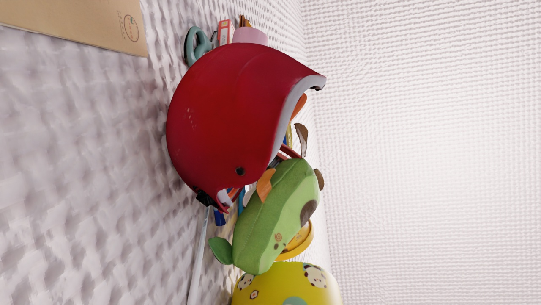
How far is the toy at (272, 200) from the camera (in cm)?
60.2
